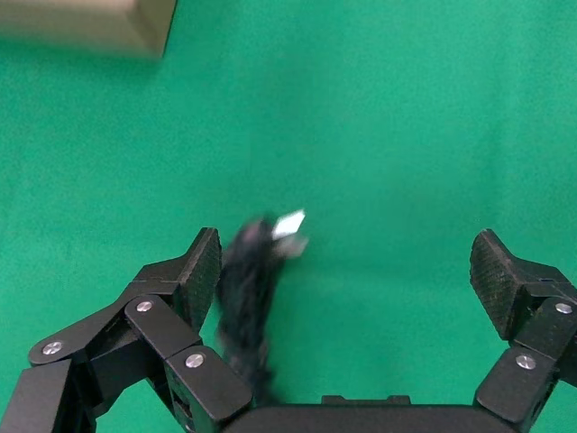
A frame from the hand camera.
Judging from the image, how far is the surface at (535, 158) from the surface at (242, 188)? Answer in mm. Number only. 209
Distance, the surface at (298, 366) to the surface at (106, 283)? Answer in mm. Number only. 144
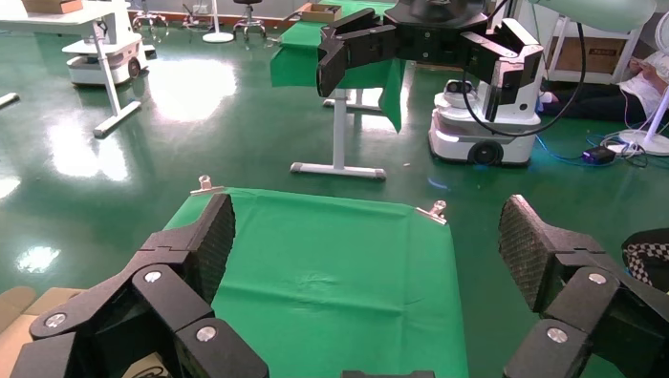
Judging from the image, how far is the surface at (32, 206) from the surface at (231, 177)? Answer in mm. Number only. 954
Distance, the surface at (643, 143) to the surface at (433, 235)? Answer in mm. Number only. 2478
